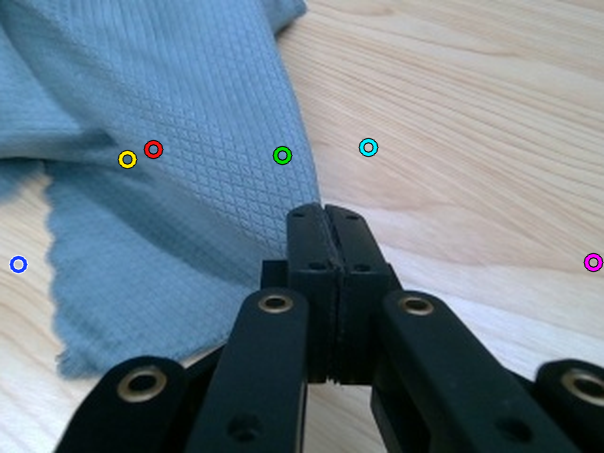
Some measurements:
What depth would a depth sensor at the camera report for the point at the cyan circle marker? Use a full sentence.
From where the picture was taken, the point at the cyan circle marker is about 0.166 m away.

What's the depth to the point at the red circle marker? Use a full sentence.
The distance from the camera to the point at the red circle marker comes out to 0.115 m.

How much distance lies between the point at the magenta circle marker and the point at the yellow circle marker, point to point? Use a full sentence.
Measured point to point, the point at the magenta circle marker and the point at the yellow circle marker are 0.165 m apart.

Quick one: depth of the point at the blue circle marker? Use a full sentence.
The distance from the camera to the point at the blue circle marker is 0.138 m.

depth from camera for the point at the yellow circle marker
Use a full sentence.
In this image, the depth of the point at the yellow circle marker is roughly 0.143 m.

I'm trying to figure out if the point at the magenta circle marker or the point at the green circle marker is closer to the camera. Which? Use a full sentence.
In the comparison between the point at the magenta circle marker and the point at the green circle marker, the closer to the camera is the point at the green circle marker.

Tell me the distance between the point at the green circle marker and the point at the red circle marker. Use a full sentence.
In the real scene, the point at the green circle marker and the point at the red circle marker are separated by 0.037 m, point to point.

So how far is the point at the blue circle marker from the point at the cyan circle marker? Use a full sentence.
The 3D distance between the point at the blue circle marker and the point at the cyan circle marker comes to 0.136 m.

